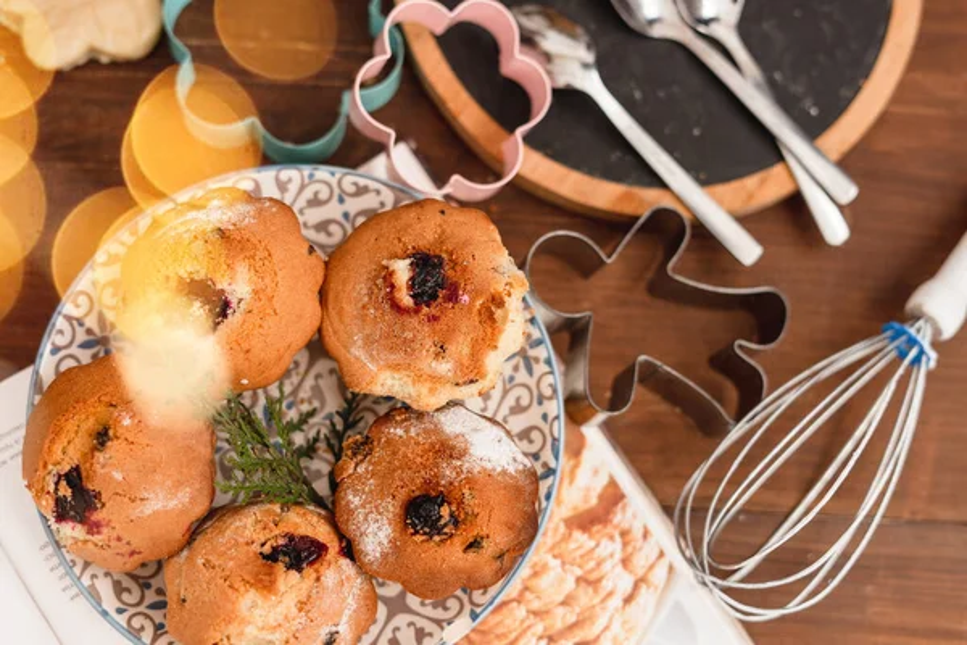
Please, the length of the metal spoon handle located at <800, 173>, in millimeters? Approximately 100 millimetres.
The blueberry muffin located at <115, 470> — how wide is it in reality, in millimeters? Approximately 69 millimetres.
Tell me how far into the scene the metal spoon handle located at <800, 173> sits, measured from the camera. Measure in millimeters. Approximately 517 millimetres.
What is the depth value of the blueberry muffin located at <115, 470>, in millimeters? Approximately 431 millimetres.
